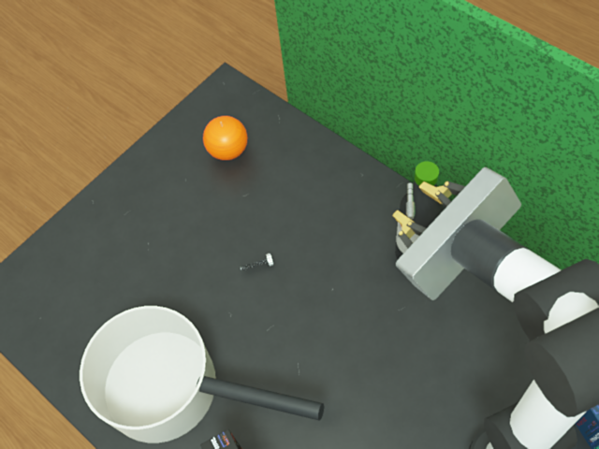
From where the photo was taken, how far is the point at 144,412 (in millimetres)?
1015

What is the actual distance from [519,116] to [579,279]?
1.731 ft

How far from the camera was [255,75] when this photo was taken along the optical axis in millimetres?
2379

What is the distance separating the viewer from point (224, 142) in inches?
45.91

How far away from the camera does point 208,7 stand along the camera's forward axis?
2545 mm

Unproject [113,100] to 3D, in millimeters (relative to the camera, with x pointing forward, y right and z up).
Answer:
(2370, -619, 413)

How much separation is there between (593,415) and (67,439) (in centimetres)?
138.3

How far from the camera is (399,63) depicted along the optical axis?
4.050 feet

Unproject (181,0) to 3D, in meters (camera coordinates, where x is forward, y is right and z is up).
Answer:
(2.573, -0.428, 0.811)

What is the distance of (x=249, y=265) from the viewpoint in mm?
1107

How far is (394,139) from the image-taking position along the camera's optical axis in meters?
1.431

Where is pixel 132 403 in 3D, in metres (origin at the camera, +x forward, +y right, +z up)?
(1.023, -0.240, -0.258)

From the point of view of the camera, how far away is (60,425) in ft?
6.086

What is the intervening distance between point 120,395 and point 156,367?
64mm

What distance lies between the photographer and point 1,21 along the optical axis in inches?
101.88

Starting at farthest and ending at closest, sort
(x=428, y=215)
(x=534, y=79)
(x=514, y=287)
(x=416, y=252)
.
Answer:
(x=534, y=79) → (x=428, y=215) → (x=416, y=252) → (x=514, y=287)

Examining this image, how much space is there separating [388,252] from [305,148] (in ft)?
0.793

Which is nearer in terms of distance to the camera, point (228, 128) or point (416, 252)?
point (416, 252)

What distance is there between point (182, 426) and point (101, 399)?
0.427ft

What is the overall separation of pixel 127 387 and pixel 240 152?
41.9 centimetres

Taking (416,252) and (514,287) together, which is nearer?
(514,287)

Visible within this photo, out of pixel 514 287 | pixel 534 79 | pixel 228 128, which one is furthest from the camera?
pixel 228 128
